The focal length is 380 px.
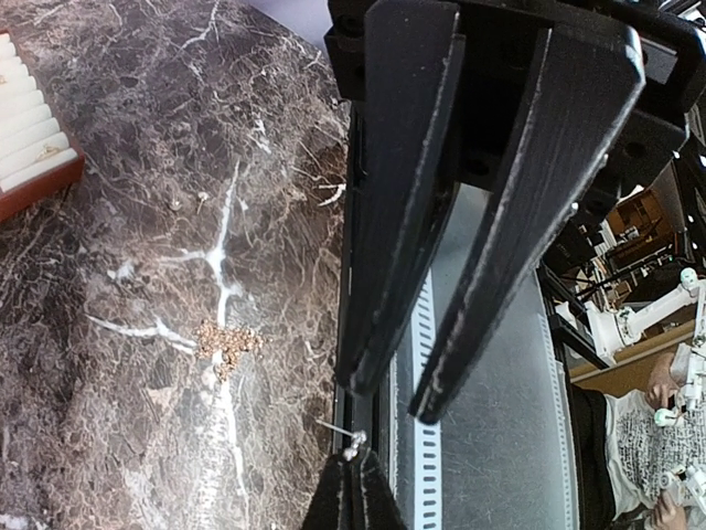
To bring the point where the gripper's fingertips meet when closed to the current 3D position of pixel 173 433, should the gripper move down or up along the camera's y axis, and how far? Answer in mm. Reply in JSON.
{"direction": "down", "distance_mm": 41}

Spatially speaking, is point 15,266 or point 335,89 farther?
point 335,89

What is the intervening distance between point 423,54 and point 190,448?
8.60 inches

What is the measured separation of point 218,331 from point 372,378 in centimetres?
19.0

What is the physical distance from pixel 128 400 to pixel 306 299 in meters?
0.156

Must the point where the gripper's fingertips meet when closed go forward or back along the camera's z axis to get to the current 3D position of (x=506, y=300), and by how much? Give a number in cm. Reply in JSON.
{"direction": "back", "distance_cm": 3.5}

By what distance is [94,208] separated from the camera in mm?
207

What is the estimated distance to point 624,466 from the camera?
2.285ft

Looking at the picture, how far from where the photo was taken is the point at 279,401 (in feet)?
0.796

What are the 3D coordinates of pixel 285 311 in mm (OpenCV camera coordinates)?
(-43, 33, 278)

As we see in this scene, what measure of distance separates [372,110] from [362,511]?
0.255 ft

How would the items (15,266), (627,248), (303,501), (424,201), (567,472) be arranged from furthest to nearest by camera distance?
(627,248)
(567,472)
(303,501)
(15,266)
(424,201)

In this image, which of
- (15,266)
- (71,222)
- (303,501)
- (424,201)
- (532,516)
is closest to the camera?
(424,201)

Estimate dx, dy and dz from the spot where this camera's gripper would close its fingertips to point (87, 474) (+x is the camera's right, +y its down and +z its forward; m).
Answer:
(-0.135, 0.053, 0.052)

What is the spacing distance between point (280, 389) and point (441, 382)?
0.206 metres

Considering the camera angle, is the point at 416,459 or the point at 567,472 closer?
the point at 416,459

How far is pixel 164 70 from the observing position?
294 millimetres

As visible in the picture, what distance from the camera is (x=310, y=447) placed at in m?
0.240

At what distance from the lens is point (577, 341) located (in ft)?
2.288

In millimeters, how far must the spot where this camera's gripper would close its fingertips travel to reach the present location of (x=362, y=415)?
201

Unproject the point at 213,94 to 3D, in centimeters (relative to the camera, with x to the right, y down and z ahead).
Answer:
(-12.5, -16.5, 32.3)

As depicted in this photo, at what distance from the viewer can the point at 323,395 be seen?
267 mm

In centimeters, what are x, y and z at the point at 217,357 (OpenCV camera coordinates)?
(-8.0, 5.7, 22.7)

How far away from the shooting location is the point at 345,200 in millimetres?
388

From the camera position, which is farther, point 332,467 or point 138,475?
point 138,475

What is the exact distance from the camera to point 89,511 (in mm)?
135

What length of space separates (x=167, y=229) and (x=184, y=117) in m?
0.113
